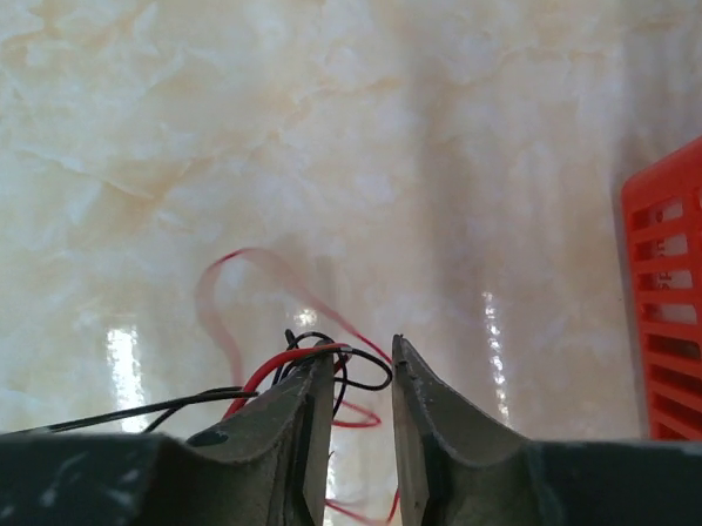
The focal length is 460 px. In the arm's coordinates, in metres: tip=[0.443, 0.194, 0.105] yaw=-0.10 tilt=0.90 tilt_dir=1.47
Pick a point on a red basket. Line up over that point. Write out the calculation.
Red basket: pixel (687, 206)
Going straight down, the gripper lands at: (365, 329)
Offset right in the image ≈ 0.125 m
Offset up in the image ≈ 0.053 m
Image right, in the arm's axes = (cos(yaw), sin(yaw)) = (cos(-0.10), sin(-0.10)) = (0.995, -0.100)
Image up, in the arm's axes = (-sin(yaw), cos(yaw)) = (0.100, 0.995)
Move = offset right · image right + offset up · image up = 0.125 · (0.995, -0.100) + 0.053 · (0.100, 0.995) = (0.130, 0.040) m
Goal = tip + move = (0.443, 0.194) + (0.130, 0.040) = (0.573, 0.234) m
Length of the move = √(0.130² + 0.040²) = 0.136 m
Already lined up (within 0.02 m)? 0.136 ≥ 0.02, so no
